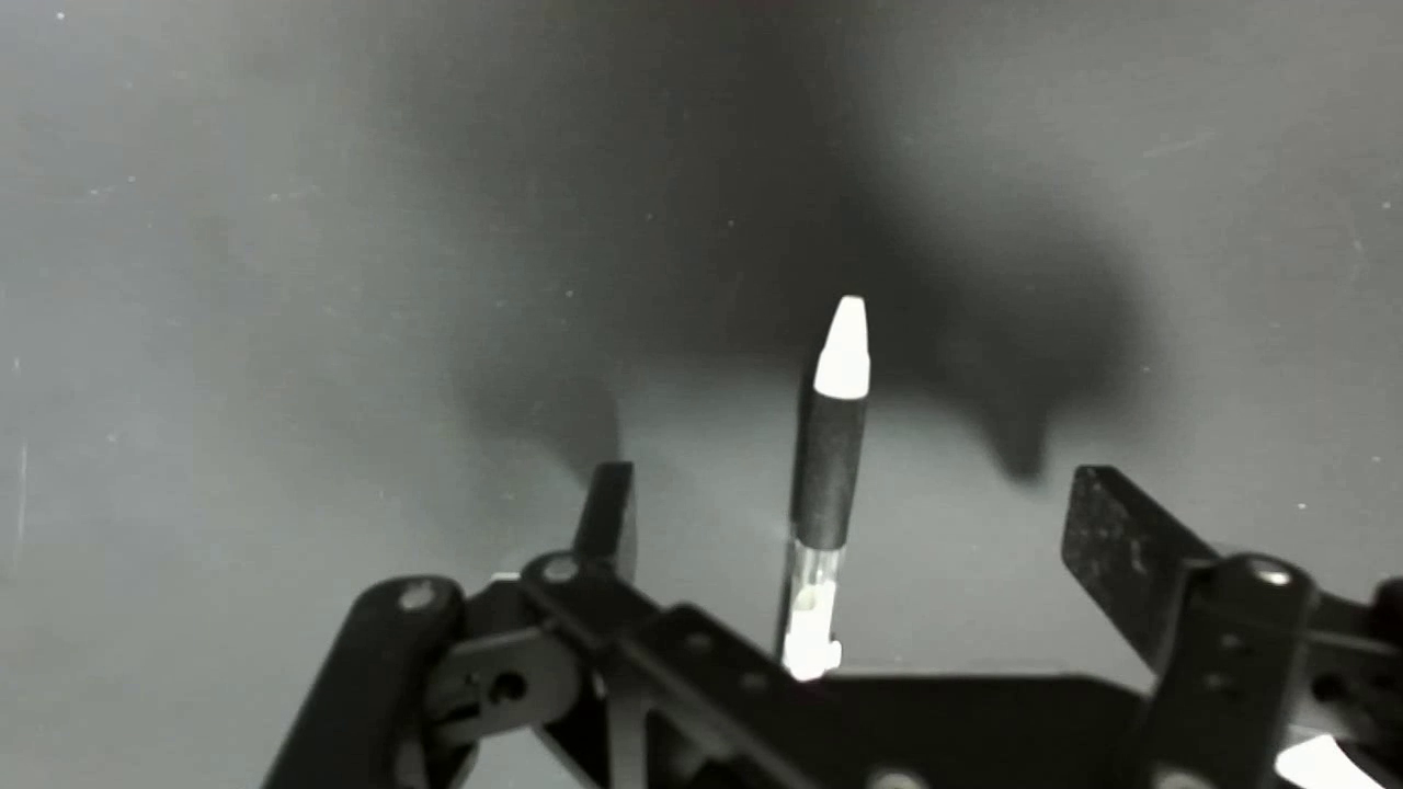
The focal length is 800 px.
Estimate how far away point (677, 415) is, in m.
0.170
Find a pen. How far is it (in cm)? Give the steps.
Position in the image: (831, 471)
Opposite edges: (791, 484), (855, 490)
Span in the image = sqrt((855 - 791)**2 + (490 - 484)**2) = 64 px
Physical span ~ 1.4 cm
Depth = focal length * physical span / span in the image = 800 * 1.4 / 64 = 17.5 cm
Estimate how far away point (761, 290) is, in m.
0.160
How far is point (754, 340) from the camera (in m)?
0.164
